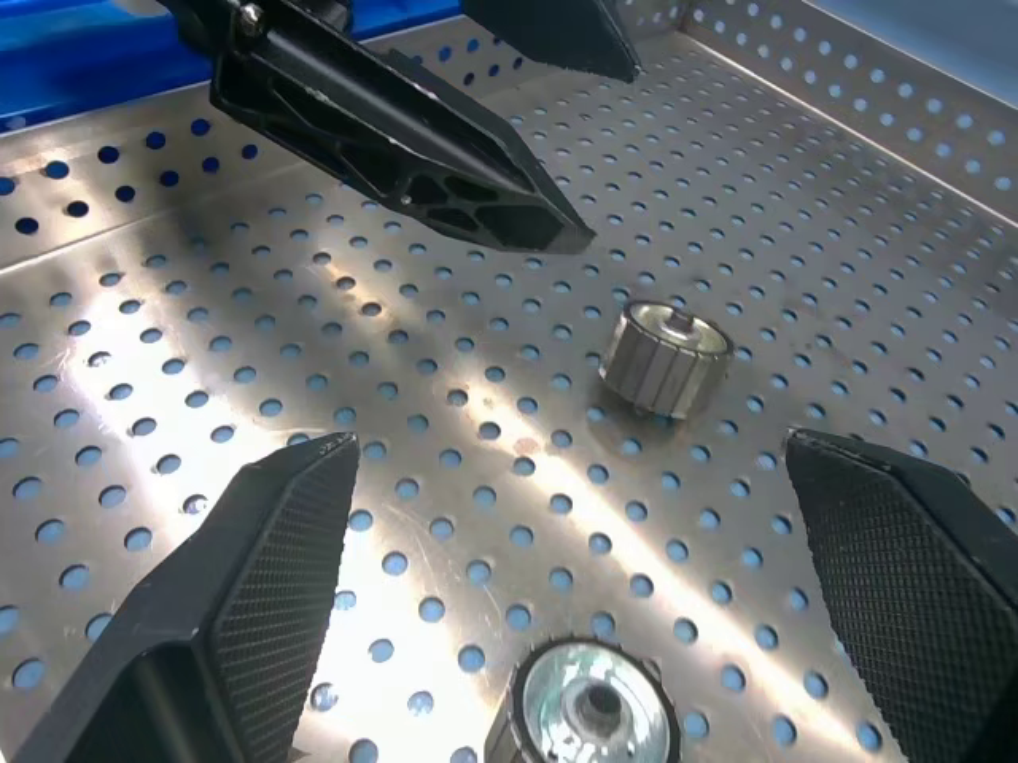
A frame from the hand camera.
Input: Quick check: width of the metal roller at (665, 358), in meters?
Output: Probably around 0.034 m.
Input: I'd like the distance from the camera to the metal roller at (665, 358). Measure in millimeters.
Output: I'd estimate 185 mm.
